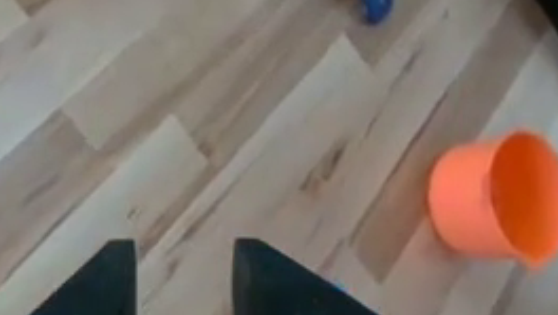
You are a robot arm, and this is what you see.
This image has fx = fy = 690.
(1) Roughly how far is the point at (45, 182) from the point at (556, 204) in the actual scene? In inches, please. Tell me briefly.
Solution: Estimated: 13.7 in.
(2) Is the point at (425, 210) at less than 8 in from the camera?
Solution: no
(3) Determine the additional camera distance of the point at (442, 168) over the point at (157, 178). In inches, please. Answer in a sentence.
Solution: Depth difference is 5.2 in.
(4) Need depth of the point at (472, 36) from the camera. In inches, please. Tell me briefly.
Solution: 22.2 in or so.
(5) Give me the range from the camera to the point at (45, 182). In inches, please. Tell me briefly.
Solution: Around 12.8 in.
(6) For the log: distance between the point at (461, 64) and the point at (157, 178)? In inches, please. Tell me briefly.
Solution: Just about 11.1 in.
